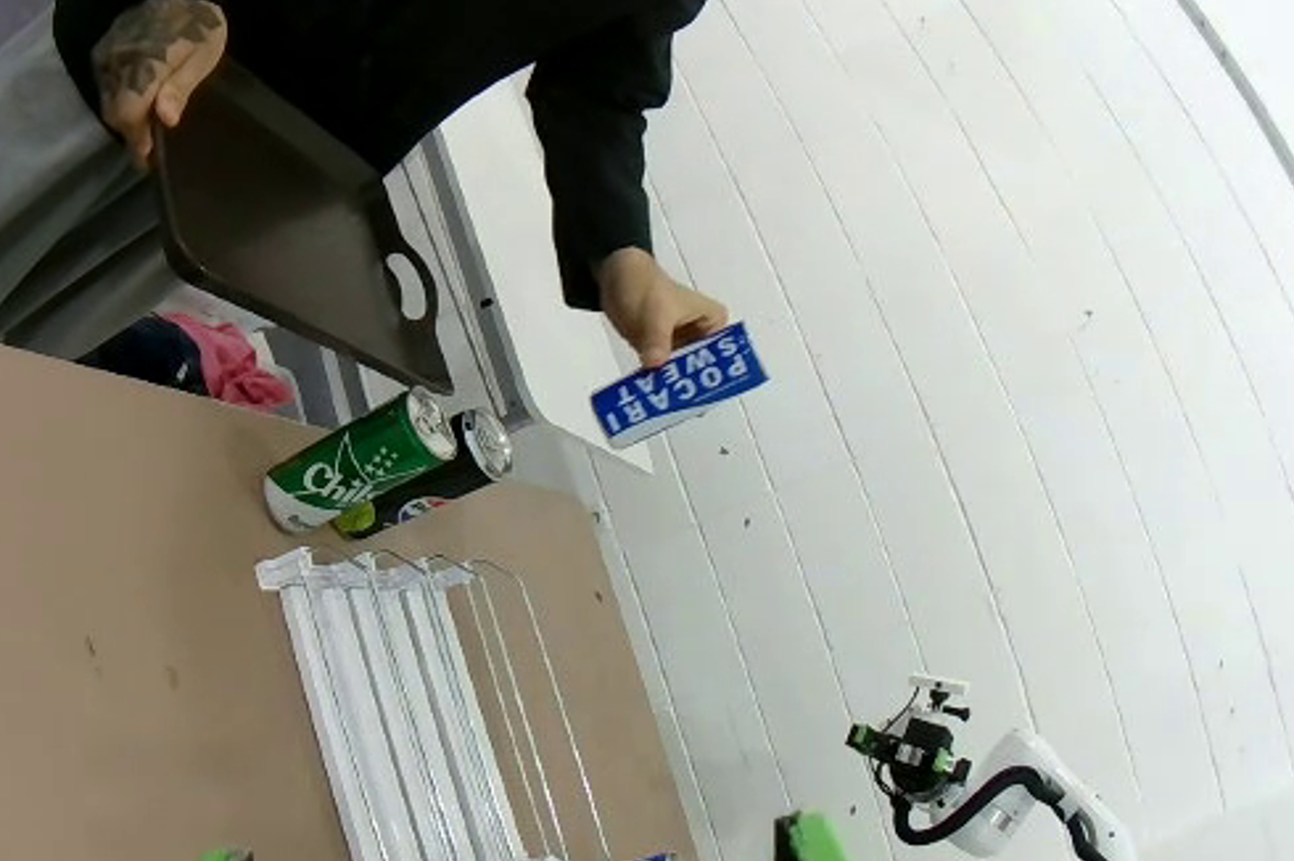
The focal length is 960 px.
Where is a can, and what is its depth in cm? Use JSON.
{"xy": [405, 437], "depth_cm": 58.2}
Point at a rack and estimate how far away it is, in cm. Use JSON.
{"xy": [418, 669], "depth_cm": 71.9}
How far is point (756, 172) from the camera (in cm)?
218.0
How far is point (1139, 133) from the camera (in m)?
1.841
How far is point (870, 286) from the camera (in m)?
2.064
